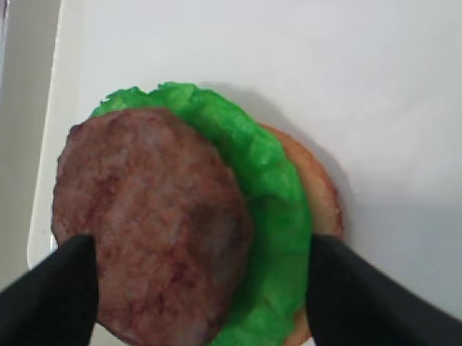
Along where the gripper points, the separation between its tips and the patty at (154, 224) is 4 cm.
